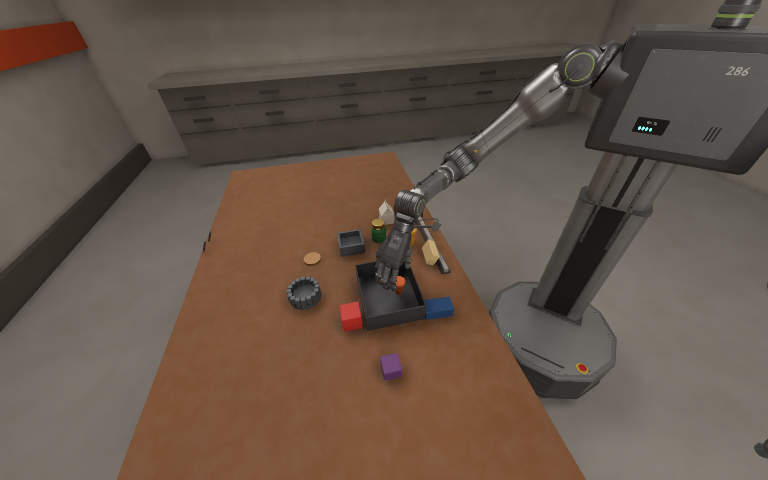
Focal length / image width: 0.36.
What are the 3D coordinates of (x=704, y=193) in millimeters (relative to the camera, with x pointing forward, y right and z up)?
(2820, 3050, 442)

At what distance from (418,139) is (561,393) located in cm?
339.2

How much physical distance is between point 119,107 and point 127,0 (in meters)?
1.102

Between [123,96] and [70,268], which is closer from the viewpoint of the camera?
[70,268]

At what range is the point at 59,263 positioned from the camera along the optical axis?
2350 millimetres

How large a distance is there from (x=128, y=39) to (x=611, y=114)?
4.306 metres

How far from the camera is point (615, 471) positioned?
4.114 feet

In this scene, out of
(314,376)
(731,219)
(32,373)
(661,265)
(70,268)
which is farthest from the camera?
(731,219)

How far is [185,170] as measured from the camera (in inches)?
139.76

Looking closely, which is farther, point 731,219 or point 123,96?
point 123,96

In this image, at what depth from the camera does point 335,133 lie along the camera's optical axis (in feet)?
11.983

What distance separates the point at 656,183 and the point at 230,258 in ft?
5.185

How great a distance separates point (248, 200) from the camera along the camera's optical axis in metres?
1.523

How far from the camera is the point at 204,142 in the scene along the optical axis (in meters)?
3.401

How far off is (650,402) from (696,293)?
99.1 cm

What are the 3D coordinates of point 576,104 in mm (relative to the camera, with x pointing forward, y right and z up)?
(4603, 2990, 2105)

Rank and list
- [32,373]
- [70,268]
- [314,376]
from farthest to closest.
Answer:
1. [70,268]
2. [32,373]
3. [314,376]

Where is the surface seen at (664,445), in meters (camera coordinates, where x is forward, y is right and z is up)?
(1.318, 1.247, -0.914)

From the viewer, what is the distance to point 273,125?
3425mm

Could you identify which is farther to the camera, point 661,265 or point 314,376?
point 661,265

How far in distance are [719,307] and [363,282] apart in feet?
7.626

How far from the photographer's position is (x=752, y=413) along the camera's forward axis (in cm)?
140.2

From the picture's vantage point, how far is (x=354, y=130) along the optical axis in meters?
3.679
